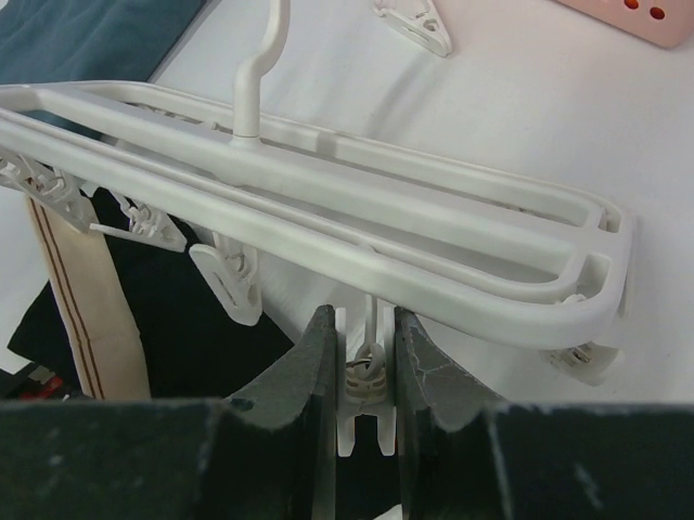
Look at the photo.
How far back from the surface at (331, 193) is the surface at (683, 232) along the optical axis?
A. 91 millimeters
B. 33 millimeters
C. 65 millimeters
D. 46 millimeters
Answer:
B. 33 millimeters
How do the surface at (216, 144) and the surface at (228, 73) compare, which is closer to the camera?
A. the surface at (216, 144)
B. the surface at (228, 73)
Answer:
A. the surface at (216, 144)
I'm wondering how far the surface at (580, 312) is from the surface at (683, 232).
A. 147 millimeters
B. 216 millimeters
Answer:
A. 147 millimeters
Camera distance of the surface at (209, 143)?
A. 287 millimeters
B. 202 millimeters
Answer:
B. 202 millimeters
